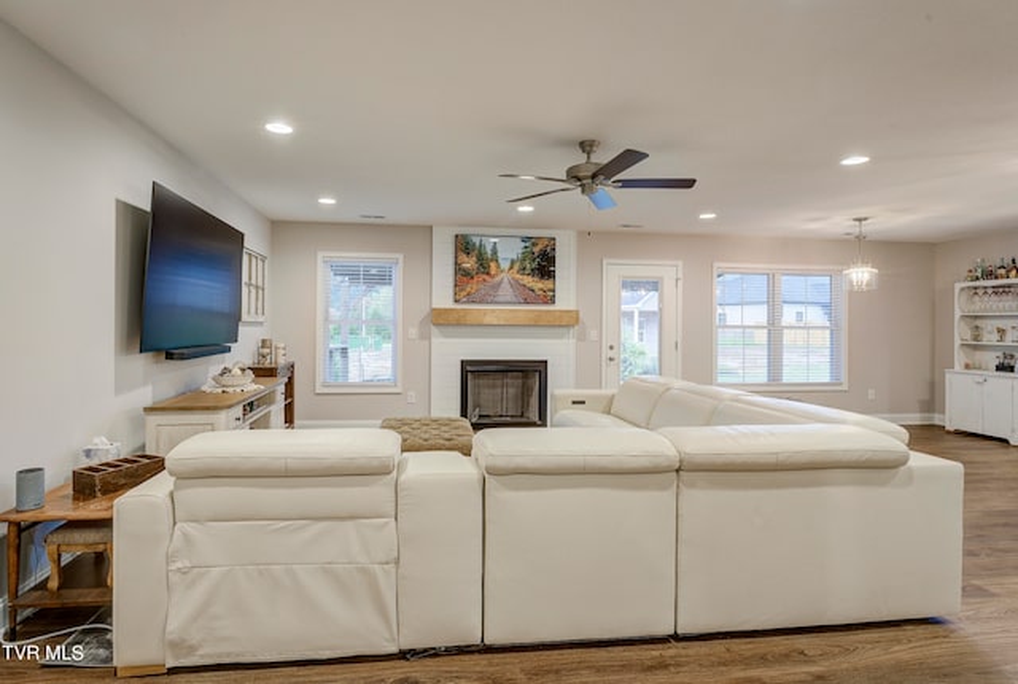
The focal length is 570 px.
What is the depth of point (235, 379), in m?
3.932
